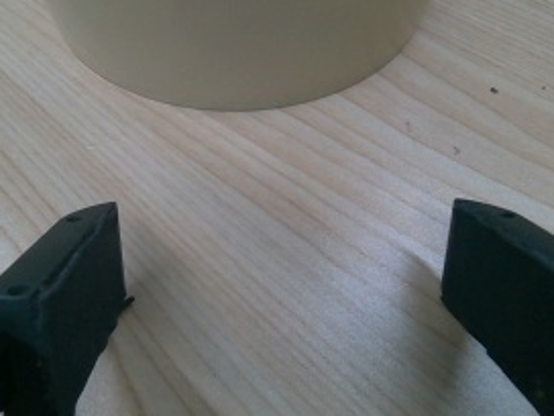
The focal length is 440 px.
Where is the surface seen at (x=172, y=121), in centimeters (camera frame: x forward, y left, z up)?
(12.5, 3.0, 2.5)

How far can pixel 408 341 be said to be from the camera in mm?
100

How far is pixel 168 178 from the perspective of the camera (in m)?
0.116

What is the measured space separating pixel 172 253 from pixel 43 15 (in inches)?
3.97

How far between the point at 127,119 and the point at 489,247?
0.320 ft

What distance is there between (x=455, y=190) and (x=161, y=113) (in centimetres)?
8.3

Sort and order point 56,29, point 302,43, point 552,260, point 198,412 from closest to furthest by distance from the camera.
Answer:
1. point 552,260
2. point 198,412
3. point 302,43
4. point 56,29

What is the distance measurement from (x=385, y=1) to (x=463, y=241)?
65 mm

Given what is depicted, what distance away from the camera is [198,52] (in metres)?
0.109

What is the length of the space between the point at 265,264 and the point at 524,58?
108mm

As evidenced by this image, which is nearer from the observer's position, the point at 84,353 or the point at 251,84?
the point at 84,353

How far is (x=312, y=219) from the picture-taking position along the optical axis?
0.113 m

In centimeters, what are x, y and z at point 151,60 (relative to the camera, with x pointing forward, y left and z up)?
(11.4, 3.3, 3.9)

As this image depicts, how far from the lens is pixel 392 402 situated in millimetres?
94

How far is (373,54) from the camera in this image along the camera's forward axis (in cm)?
12.8

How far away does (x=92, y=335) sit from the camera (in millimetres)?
71

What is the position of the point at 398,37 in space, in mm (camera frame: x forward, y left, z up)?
(132, -36, 51)

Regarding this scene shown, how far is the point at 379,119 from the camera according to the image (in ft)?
0.424

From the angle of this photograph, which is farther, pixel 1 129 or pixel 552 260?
pixel 1 129

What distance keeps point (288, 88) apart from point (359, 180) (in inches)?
1.27

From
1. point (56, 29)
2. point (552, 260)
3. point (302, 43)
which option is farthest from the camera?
point (56, 29)

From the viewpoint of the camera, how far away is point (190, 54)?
11.0cm

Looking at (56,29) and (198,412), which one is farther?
(56,29)
